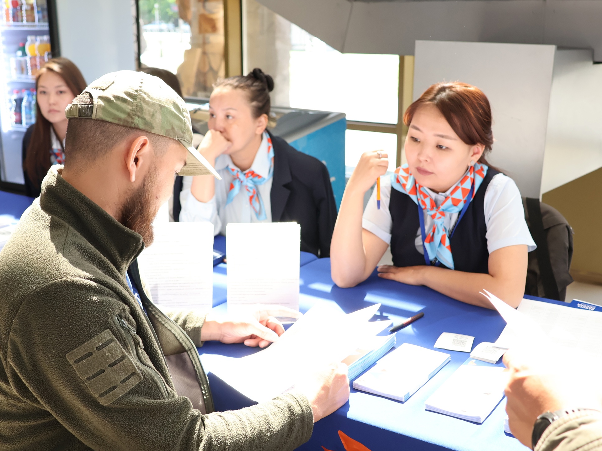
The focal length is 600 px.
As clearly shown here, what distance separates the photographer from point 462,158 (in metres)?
2.03

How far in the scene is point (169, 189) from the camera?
1202mm

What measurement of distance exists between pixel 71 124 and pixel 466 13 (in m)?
2.89

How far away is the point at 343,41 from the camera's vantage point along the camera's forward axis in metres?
4.01

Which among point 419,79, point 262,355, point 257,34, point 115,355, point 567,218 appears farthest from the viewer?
point 257,34

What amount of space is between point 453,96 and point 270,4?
254cm

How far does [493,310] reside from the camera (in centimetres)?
182

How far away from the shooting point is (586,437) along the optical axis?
2.76ft

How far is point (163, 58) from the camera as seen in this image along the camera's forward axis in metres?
6.71

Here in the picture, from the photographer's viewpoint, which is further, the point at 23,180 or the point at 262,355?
the point at 23,180

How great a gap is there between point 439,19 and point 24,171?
8.46ft

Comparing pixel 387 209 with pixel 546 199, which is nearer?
pixel 387 209

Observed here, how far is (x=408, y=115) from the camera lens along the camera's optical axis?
212 cm

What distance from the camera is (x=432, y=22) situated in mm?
3593

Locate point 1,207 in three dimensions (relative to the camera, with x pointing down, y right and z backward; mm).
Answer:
(-89, -1490, -3008)

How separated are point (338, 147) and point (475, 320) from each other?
227 centimetres

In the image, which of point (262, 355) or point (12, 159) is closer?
point (262, 355)

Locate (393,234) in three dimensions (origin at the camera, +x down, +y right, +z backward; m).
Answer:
(0.04, 0.34, -2.24)

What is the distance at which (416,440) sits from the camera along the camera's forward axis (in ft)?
3.92

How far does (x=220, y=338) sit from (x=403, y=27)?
2.73m

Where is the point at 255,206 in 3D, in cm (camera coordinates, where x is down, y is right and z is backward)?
(-9, -21, -275)

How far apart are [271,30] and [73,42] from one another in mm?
2218

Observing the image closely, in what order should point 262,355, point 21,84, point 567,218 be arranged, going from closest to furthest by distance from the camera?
point 262,355 → point 567,218 → point 21,84
